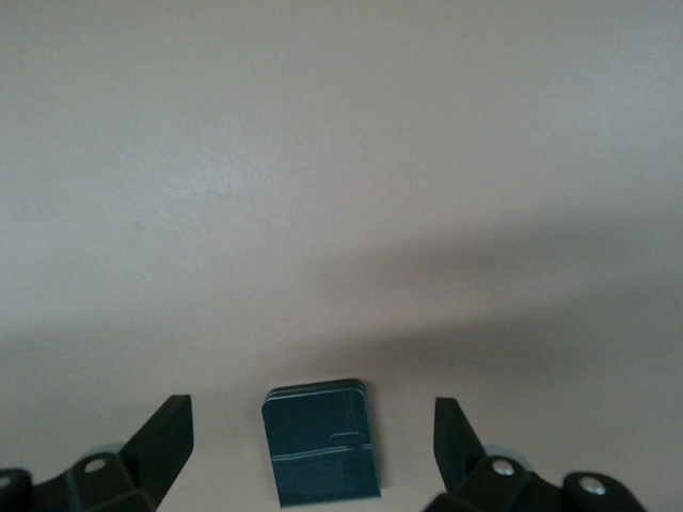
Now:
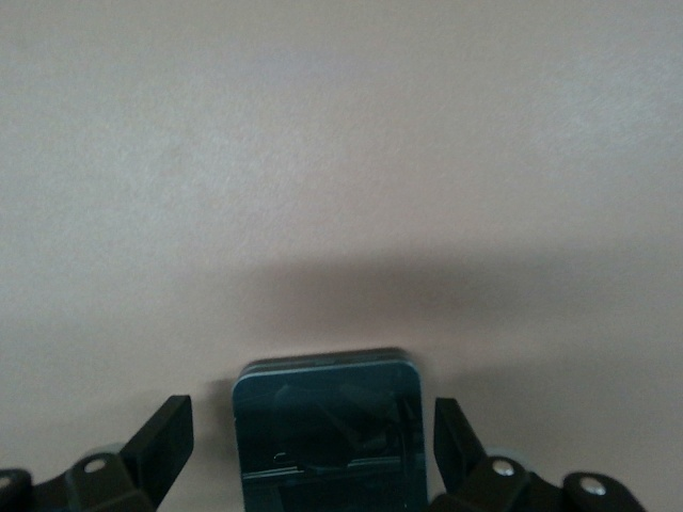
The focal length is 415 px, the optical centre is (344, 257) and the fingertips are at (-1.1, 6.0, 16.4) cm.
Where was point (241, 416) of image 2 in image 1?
[269, 421]
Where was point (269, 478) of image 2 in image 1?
[293, 460]
